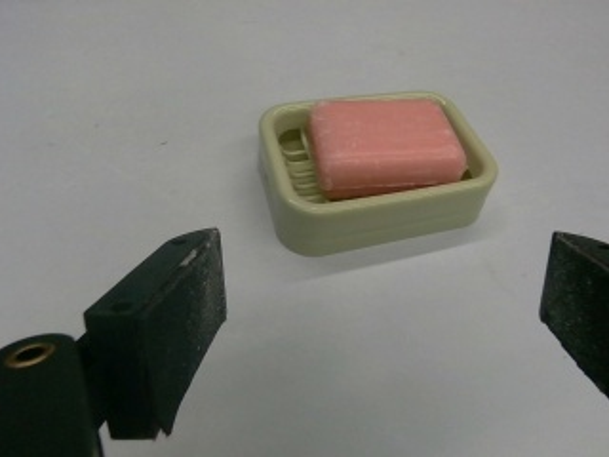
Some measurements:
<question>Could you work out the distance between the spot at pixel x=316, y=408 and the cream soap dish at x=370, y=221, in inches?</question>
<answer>3.5</answer>
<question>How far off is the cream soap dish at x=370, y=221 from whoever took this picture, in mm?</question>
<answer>206</answer>
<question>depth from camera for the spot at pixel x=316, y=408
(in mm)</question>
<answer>171</answer>
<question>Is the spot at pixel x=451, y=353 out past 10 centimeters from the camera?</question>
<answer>yes</answer>
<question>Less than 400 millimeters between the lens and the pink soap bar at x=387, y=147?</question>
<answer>yes</answer>
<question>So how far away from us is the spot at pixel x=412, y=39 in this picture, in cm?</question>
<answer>35.5</answer>
